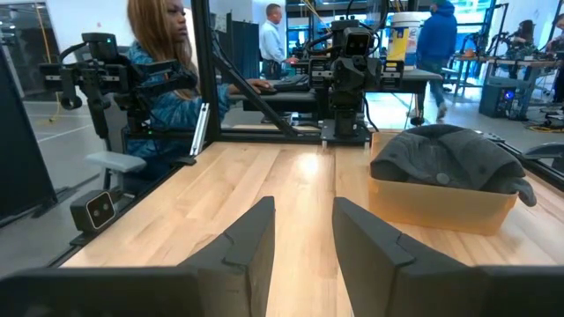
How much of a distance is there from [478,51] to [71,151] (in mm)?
5432

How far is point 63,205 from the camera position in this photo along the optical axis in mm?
2007

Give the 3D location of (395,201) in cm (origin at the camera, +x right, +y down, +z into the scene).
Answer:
(15.9, 5.7, 39.5)

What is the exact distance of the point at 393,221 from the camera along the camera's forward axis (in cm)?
41.5

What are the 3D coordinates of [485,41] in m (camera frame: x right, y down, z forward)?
(3.019, -1.746, 4.171)

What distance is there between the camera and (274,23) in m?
3.44

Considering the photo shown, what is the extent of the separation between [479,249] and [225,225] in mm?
341

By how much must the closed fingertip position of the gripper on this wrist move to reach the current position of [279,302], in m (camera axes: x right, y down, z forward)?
(-0.011, 0.128, 0.182)

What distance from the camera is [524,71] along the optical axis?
12.404 ft

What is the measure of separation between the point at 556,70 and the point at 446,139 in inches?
188.42

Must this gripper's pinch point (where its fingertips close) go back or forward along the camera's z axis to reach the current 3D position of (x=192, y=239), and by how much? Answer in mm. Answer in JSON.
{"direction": "forward", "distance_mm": 282}

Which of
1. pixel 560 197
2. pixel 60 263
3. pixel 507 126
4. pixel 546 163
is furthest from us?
pixel 507 126

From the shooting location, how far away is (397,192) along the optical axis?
0.39 m

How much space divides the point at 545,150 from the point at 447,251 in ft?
1.41

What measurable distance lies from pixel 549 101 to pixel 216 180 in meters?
5.05

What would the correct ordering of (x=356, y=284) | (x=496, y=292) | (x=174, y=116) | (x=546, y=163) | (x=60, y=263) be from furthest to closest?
(x=174, y=116)
(x=546, y=163)
(x=60, y=263)
(x=356, y=284)
(x=496, y=292)

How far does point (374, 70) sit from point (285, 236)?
1.141 ft

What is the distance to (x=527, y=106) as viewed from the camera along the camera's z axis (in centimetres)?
374.4

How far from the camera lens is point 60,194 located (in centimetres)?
215.7

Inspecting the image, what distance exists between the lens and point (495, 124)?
355.8 cm

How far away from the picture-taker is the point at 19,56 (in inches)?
134.55

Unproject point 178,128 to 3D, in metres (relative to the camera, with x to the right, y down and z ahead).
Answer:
(-0.301, -0.094, 0.840)

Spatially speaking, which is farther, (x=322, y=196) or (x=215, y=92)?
(x=215, y=92)

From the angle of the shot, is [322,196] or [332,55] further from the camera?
[332,55]

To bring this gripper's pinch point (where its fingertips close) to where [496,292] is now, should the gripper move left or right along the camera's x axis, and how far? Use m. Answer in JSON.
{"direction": "right", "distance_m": 0.018}

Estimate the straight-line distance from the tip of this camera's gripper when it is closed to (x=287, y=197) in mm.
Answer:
391

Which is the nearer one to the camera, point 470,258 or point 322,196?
point 470,258
